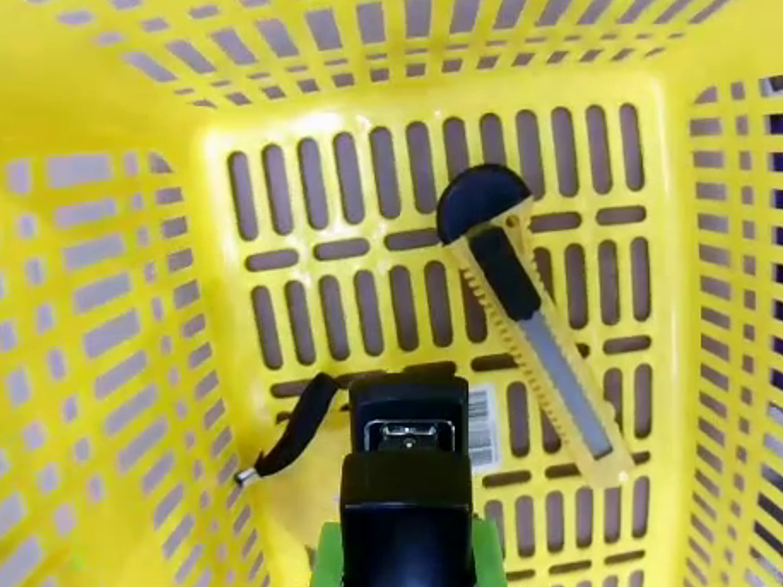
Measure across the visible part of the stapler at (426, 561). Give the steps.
True size ≈ 2.6 cm
Edges: (344, 565), (474, 560)
Size in pixels = √((474 − 344)² + (565 − 560)²) = 130 px
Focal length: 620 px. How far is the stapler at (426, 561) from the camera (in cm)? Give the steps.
Depth = focal length × true size ÷ size in pixels = 620 × 2.6 ÷ 130 = 12.4 cm
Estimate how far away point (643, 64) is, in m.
0.198
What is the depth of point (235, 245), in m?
0.234
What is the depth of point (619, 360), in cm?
24.9
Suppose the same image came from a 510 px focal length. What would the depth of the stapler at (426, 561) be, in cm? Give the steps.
Depth = focal length × true size ÷ size in pixels = 510 × 2.6 ÷ 130 = 10.2 cm
